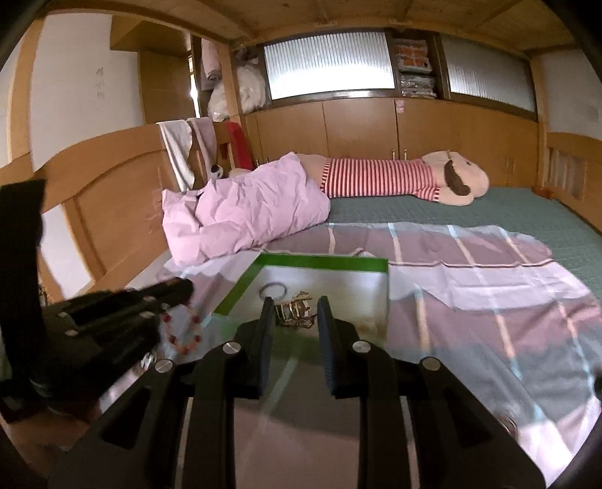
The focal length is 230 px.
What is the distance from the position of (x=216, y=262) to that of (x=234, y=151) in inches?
28.53

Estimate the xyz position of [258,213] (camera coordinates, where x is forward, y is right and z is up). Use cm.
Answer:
(67.8, -11.6, 9.2)

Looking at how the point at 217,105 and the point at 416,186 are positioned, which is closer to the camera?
the point at 416,186

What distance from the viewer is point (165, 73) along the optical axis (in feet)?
5.35

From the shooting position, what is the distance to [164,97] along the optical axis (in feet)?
5.68

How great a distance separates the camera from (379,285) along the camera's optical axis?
437mm

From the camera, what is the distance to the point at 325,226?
0.75 m

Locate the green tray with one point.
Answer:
[324,260]

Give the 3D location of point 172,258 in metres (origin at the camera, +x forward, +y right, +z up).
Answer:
(0.684, -0.412, -0.045)

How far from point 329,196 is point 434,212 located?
45.8cm

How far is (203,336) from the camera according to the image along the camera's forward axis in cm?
39.4

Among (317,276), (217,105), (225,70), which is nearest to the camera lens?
(317,276)

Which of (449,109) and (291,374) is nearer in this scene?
(291,374)

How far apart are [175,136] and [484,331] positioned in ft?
3.37

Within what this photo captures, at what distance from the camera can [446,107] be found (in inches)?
34.46

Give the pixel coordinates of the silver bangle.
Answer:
[273, 290]

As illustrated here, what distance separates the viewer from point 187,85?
2.02 meters

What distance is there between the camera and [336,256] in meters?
0.46

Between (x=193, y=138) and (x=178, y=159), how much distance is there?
0.458 feet
